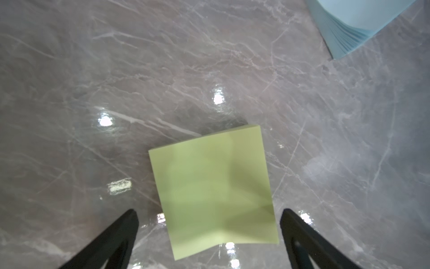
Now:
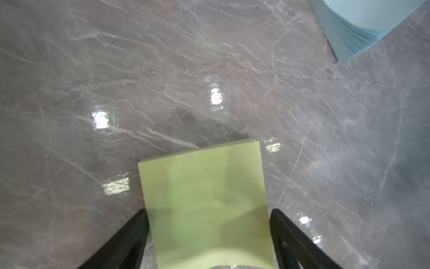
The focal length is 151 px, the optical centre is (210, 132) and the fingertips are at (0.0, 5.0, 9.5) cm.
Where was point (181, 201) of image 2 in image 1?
[189, 185]
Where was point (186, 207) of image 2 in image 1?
[193, 191]
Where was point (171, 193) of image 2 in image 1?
[180, 177]
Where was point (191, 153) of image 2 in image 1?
[197, 139]
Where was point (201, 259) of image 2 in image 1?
[208, 238]
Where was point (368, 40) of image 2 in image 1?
[360, 38]
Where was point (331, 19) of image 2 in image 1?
[326, 19]
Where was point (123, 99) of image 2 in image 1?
[136, 92]
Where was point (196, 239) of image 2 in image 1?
[203, 220]
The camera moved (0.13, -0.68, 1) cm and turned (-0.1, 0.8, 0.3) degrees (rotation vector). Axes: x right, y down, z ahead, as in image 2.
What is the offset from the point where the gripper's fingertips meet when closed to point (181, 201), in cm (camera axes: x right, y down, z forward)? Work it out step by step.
Match in image 1: (189, 185)
Lens distortion: small
With the camera's turn undone = (189, 185) rotated by (0.1, -0.8, -0.3) degrees = (187, 185)
Disparity in y = 185 − 201 = -16 px
Pixels from centre = 185 − 132 = 53 px
Depth = (focal length × move down − pixels from centre × move ahead) ÷ disparity = (151 × (-0.68) − 53 × 1) ÷ (-16) = (-102.68 − 53) ÷ (-16) = -155.68 ÷ (-16) = 9.7 cm
Right of the camera ≈ -1.9 cm
Down from the camera ≈ 4.2 cm
From the fingertips = (right, down, depth) − fingertips = (-1.9, 4.2, 9.7) − (0.0, 5.0, 9.5) = (-1.9, -0.8, 0.2) cm
Between the fingers? maybe
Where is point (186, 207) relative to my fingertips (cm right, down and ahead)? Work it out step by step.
Match in image 1: (193, 191)
Lens distortion: small
With the camera's turn undone = (193, 191) rotated by (0.1, -0.8, -0.3) degrees = (191, 191)
Disparity in y = 191 − 207 = -16 px
Pixels from centre = 191 − 132 = 59 px
Depth = (focal length × move down − pixels from centre × move ahead) ÷ disparity = (151 × (-0.68) − 59 × 1) ÷ (-16) = (-102.68 − 59) ÷ (-16) = -161.68 ÷ (-16) = 10.1 cm
Right of the camera ≈ -1.6 cm
Down from the camera ≈ 4.7 cm
From the fingertips = (right, down, depth) − fingertips = (-1.6, 4.7, 10.1) − (0.0, 5.0, 9.5) = (-1.6, -0.3, 0.6) cm
Between the fingers? maybe
